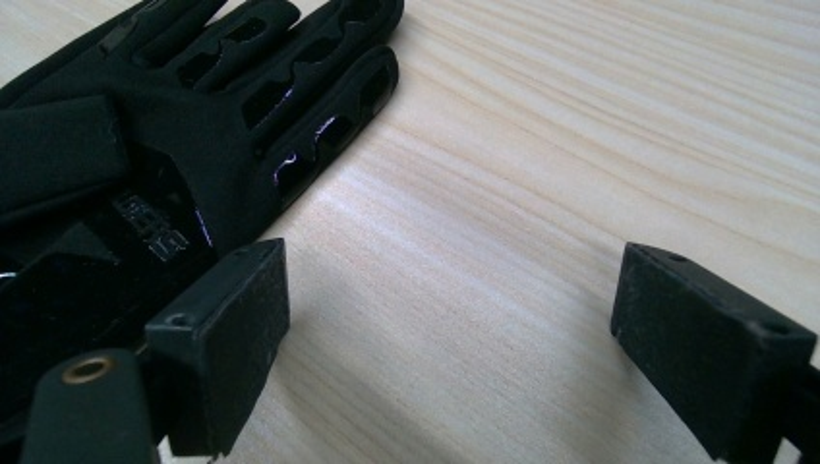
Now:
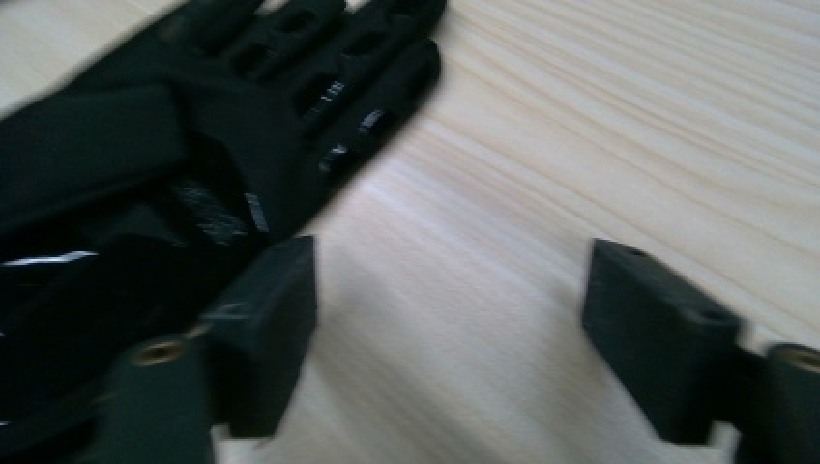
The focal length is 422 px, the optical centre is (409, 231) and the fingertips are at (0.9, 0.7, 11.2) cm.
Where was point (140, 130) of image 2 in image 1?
[77, 144]
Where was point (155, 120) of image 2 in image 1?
[94, 133]
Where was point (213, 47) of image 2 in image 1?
[159, 57]
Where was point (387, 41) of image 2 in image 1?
[341, 48]
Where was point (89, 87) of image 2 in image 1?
[25, 102]
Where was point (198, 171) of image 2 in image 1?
[139, 185]
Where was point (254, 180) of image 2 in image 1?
[200, 193]
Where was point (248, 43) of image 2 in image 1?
[197, 53]
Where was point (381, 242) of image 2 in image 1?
[341, 252]
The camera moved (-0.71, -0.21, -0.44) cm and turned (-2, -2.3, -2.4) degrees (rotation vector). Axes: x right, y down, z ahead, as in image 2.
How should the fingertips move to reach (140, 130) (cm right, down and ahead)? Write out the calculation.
In image 1: (77, 144)
Lens distortion: small
Corrected for the turn = (77, 144) rotated by (2, 2.3, 2.4) degrees = (105, 118)
Parallax in x = 105 − 140 = -35 px
Pixels from centre = 105 − 409 = -304 px
Depth = (focal length × move right − pixels from centre × move ahead) ÷ parallax = (422 × (-0.71) − (-304) × (-0.44)) ÷ (-35) = (-299.62 − 133.76) ÷ (-35) = -433.38 ÷ (-35) = 12.4 cm
Right of the camera = (x − centre x) × depth ÷ focal length = (140 − 409) × 12.4 ÷ 422 = -7.9 cm
Down from the camera = (y − centre y) × depth ÷ focal length = (130 − 231) × 12.4 ÷ 422 = -3.0 cm
Offset = (right, down, depth) − fingertips = (-7.9, -3.0, 12.4) − (0.9, 0.7, 11.2) = (-8.8, -3.7, 1.2) cm
Between the fingers? no
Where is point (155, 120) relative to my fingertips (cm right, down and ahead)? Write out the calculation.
In image 1: (94, 133)
Lens distortion: small
Corrected for the turn = (94, 133) rotated by (2, 2.3, 2.4) degrees = (121, 108)
Parallax in x = 121 − 155 = -34 px
Pixels from centre = 121 − 409 = -288 px
Depth = (focal length × move right − pixels from centre × move ahead) ÷ parallax = (422 × (-0.71) − (-288) × (-0.44)) ÷ (-34) = (-299.62 − 126.72) ÷ (-34) = -426.34 ÷ (-34) = 12.5 cm
Right of the camera = (x − centre x) × depth ÷ focal length = (155 − 409) × 12.5 ÷ 422 = -7.5 cm
Down from the camera = (y − centre y) × depth ÷ focal length = (120 − 231) × 12.5 ÷ 422 = -3.3 cm
Offset = (right, down, depth) − fingertips = (-7.5, -3.3, 12.5) − (0.9, 0.7, 11.2) = (-8.4, -4.0, 1.3) cm
Between the fingers? no
